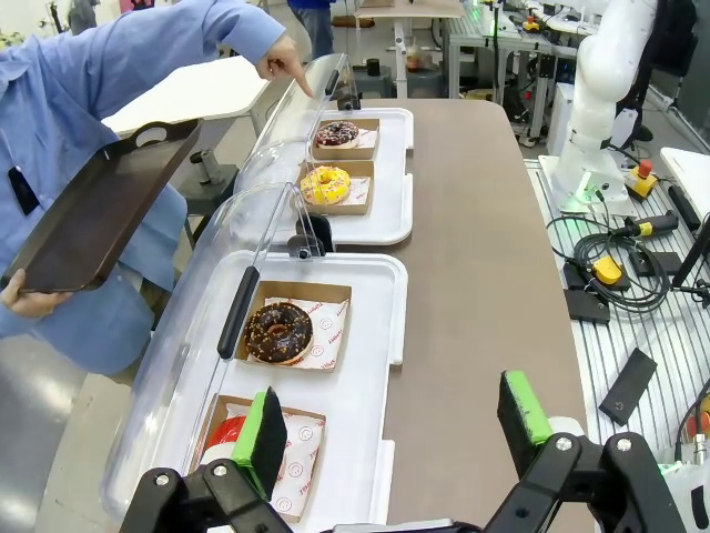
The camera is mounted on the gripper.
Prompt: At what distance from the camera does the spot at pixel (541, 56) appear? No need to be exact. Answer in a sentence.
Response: The camera depth at the spot at pixel (541, 56) is 188 centimetres.

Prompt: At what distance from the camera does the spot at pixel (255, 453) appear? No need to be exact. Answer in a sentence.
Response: The camera depth at the spot at pixel (255, 453) is 11 centimetres.

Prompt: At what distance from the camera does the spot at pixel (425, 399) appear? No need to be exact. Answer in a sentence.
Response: The camera depth at the spot at pixel (425, 399) is 48 centimetres.

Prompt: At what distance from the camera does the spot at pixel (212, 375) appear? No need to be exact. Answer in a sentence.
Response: The camera depth at the spot at pixel (212, 375) is 50 centimetres.

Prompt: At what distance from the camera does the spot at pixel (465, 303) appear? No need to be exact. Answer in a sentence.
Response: The camera depth at the spot at pixel (465, 303) is 56 centimetres.

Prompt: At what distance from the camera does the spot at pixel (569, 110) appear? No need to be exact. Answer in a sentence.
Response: The camera depth at the spot at pixel (569, 110) is 183 centimetres.

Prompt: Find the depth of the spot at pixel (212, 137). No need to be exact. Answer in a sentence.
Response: Measured from the camera, the spot at pixel (212, 137) is 265 centimetres away.

